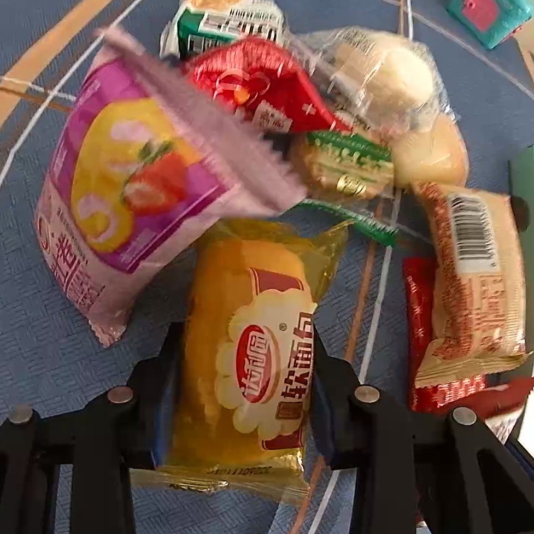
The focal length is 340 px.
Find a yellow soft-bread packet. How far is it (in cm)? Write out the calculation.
Pixel: (260, 283)
Edges: (183, 343), (312, 363)
Size in the image = sqrt((312 - 183)^2 + (363 - 343)^2) = 131 px
Real size ≈ 3.6 cm
Depth = focal length * real size / size in the image = 340 * 3.6 / 131 = 9.3 cm
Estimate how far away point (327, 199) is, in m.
0.145
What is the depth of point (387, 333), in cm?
14.7
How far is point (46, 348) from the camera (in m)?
0.123
